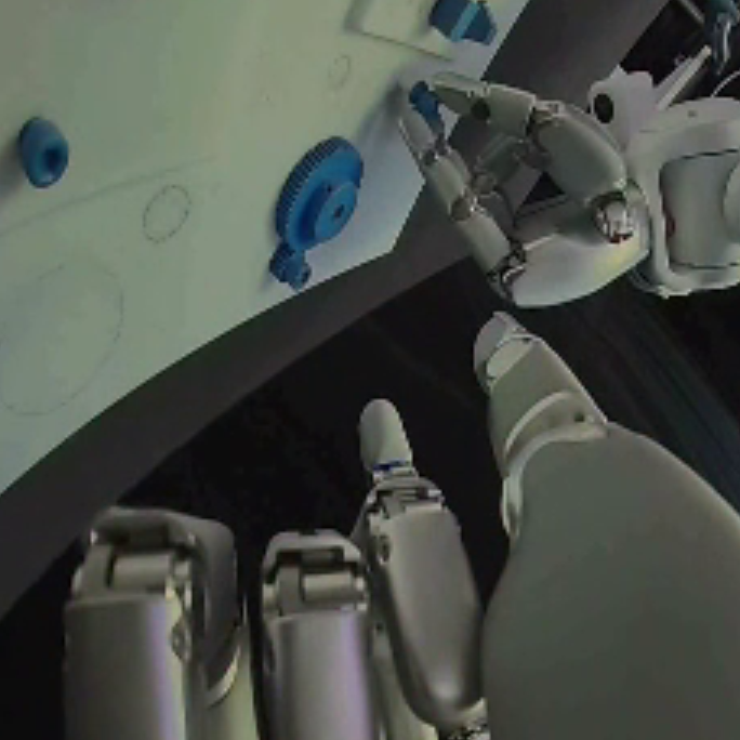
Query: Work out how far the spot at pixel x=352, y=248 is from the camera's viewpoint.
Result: about 370 mm
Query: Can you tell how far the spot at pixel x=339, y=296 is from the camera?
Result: about 418 mm
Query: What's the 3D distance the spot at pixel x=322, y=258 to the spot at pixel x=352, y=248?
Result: about 37 mm
